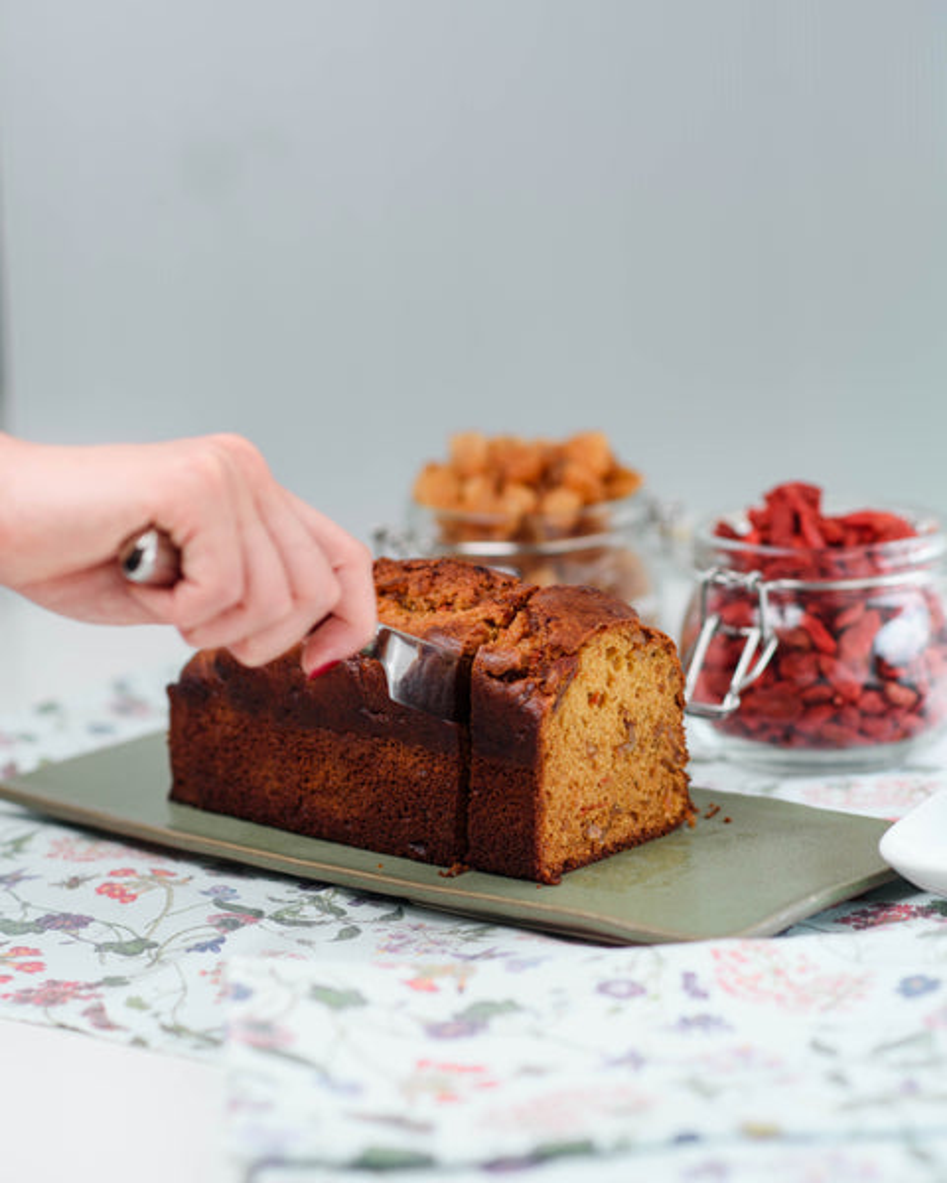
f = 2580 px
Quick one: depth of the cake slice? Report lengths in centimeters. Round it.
Approx. 83 centimeters
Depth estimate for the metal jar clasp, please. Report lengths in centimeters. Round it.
Approx. 96 centimeters
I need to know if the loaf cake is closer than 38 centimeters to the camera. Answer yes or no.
No
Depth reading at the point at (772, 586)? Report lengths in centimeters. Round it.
Approx. 95 centimeters
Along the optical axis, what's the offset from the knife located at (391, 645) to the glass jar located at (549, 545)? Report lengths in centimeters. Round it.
Approx. 23 centimeters
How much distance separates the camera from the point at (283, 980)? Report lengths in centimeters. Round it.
Approx. 72 centimeters
